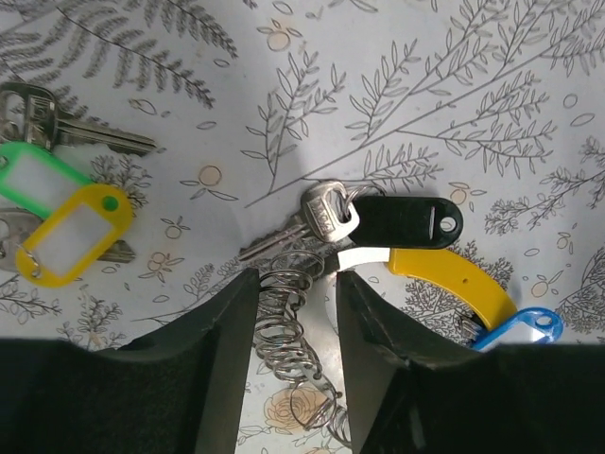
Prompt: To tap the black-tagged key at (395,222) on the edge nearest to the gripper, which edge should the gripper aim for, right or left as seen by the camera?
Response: Left

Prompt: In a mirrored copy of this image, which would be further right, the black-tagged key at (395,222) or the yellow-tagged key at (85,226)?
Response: The yellow-tagged key

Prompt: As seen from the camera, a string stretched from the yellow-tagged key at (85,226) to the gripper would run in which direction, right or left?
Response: Right

